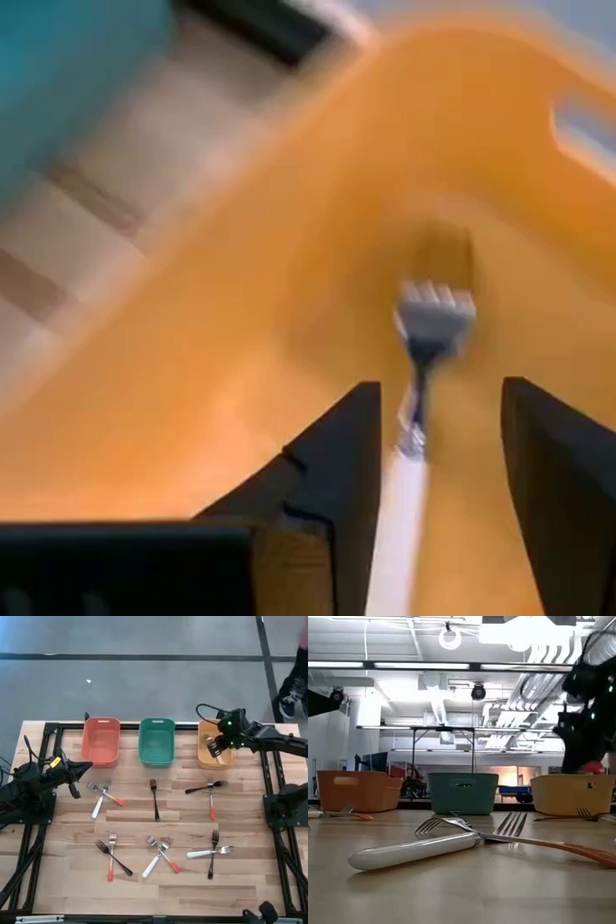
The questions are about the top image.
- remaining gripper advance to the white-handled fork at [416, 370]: 7.9 centimeters.
